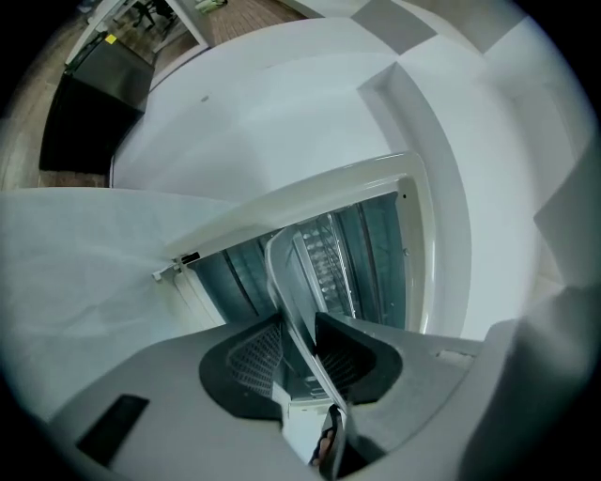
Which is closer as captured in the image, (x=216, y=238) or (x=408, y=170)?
(x=408, y=170)

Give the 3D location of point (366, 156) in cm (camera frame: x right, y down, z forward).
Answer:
(24.0, -30.7, 44.7)

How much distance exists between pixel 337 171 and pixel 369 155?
0.496 metres

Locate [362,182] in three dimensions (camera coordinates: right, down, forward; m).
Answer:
(0.044, -0.041, 0.092)

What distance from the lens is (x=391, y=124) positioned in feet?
1.374

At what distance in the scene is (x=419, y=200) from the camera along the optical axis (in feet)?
0.291

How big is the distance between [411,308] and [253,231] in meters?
0.177

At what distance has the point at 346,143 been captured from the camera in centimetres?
44.2

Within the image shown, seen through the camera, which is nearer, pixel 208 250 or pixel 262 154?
pixel 208 250

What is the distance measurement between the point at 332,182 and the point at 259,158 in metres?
0.451

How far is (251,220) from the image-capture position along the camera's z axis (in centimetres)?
10.4

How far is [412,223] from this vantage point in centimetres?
9.9

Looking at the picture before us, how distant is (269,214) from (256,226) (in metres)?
0.014

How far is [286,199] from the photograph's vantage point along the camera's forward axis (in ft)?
0.326

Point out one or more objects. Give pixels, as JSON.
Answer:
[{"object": "wire rack", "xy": [330, 263]}]

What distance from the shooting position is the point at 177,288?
109mm

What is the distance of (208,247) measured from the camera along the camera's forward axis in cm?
11.1

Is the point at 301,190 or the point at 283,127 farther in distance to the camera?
the point at 283,127
